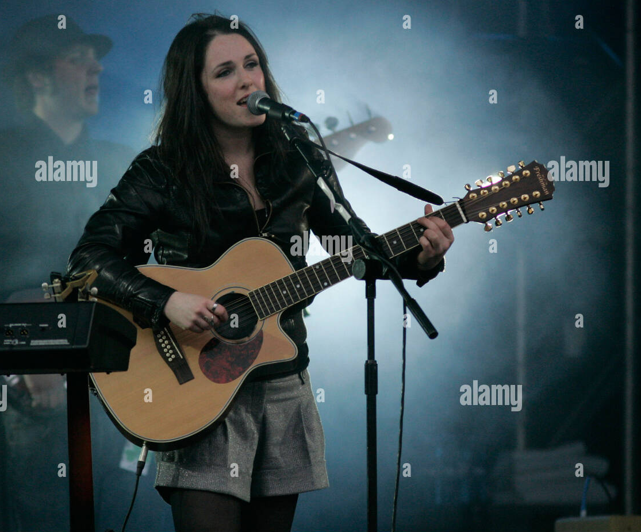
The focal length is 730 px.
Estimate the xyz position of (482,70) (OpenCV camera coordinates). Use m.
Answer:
(0.75, -0.90, 3.36)

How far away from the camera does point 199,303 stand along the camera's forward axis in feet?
6.02

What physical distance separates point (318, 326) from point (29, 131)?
156 cm

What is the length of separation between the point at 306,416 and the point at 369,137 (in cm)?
174

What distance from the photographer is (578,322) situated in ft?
11.0

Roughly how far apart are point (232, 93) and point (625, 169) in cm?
207

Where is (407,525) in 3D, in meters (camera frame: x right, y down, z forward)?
(0.39, 1.18, 3.28)

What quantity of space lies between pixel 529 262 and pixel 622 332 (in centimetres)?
53

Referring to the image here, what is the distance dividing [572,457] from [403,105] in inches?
69.1

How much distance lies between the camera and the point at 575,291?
11.0 ft

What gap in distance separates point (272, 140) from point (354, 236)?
50 centimetres

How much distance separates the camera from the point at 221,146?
212 centimetres

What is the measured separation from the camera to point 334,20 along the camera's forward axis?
3316mm

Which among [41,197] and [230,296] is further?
[41,197]

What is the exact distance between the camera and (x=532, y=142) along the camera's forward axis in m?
3.35

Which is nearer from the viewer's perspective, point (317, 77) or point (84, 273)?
point (84, 273)

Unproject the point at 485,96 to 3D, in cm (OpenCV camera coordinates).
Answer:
(76, -78, 337)

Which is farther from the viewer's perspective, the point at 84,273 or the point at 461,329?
the point at 461,329

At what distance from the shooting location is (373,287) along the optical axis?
1.72 m

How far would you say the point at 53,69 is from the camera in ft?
10.7

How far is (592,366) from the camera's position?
3.33 m
